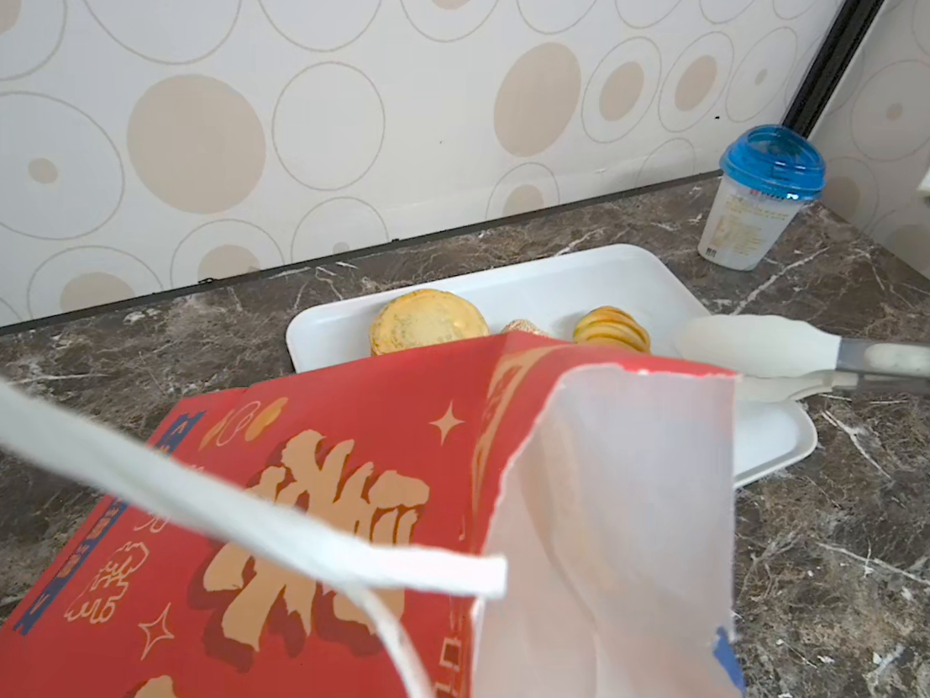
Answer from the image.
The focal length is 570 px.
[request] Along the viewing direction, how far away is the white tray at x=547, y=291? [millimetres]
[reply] 544
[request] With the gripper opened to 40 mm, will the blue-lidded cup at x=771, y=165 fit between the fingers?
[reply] no
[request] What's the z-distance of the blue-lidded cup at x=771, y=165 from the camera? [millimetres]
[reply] 533
